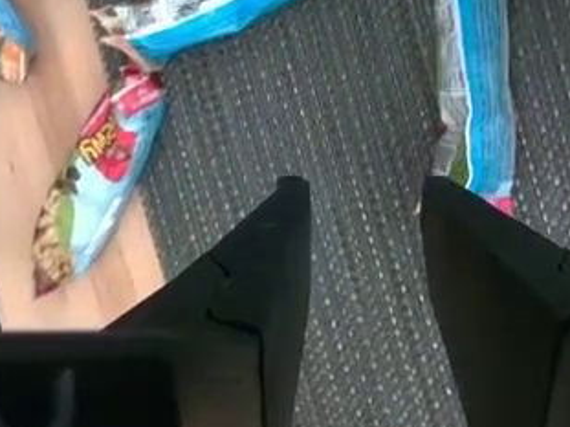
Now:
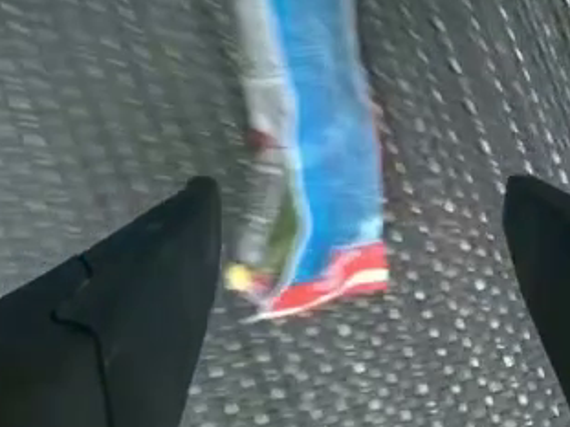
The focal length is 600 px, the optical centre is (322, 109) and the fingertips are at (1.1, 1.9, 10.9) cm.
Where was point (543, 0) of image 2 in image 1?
out of view
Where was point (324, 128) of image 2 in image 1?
[485, 124]
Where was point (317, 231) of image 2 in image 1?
[475, 183]
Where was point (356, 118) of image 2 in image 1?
[504, 120]
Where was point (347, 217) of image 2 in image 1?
[492, 178]
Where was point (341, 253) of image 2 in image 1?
[487, 199]
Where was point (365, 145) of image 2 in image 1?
[508, 137]
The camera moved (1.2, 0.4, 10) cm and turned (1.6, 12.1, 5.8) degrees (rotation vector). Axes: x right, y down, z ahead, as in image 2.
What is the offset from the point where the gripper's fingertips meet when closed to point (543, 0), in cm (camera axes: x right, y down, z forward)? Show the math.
Same point in image 1: out of view, so can't triangulate
Estimated depth ~ 14.1 cm
Right of the camera = (x - centre x) * depth / focal length = (543 - 322) * 14.1 / 600 = 5.2 cm
Down from the camera = (y - centre y) * depth / focal length = (0 - 109) * 14.1 / 600 = -2.6 cm
Offset = (right, down, depth) - fingertips = (5.2, -2.6, 14.1) - (1.1, 1.9, 10.9) = (4.1, -4.5, 3.2) cm
Between the fingers? no
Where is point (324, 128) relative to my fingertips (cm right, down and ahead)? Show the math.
Same point in image 1: (485, 124)
Lens distortion: small
Without the rotation = (485, 124) rotated by (-1.6, -12.1, -5.8) degrees = (356, 130)
Parallax in x = 356 - 324 = 32 px
Pixels from centre = 356 - 322 = 34 px
Depth = (focal length * move right - pixels from centre * move ahead) / parallax = (600 * 1.2 - 34 * 10) / 32 = (720 - 340) / 32 = 380 / 32 = 11.9 cm
Right of the camera = (x - centre x) * depth / focal length = (324 - 322) * 11.9 / 600 = 0.0 cm
Down from the camera = (y - centre y) * depth / focal length = (128 - 109) * 11.9 / 600 = 0.4 cm
Offset = (right, down, depth) - fingertips = (0.0, 0.4, 11.9) - (1.1, 1.9, 10.9) = (-1.1, -1.5, 1.0) cm
Between the fingers? maybe
